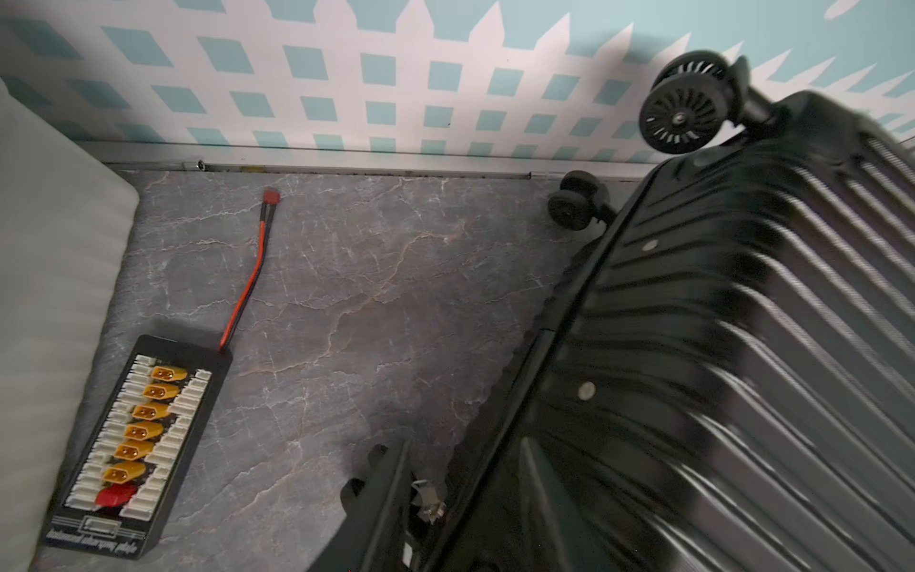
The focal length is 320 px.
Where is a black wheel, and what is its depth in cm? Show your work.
Pixel: (684, 108)
Endpoints: (650, 92), (717, 133)
Apparent size = √((717 − 650)² + (133 − 92)²) = 79 px
Actual size ≈ 5.1 cm
Depth = focal length × actual size ÷ apparent size = 320 × 5.1 ÷ 79 = 20.7 cm
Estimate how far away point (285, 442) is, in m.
0.28
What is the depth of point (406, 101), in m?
0.32
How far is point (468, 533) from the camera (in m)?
0.17
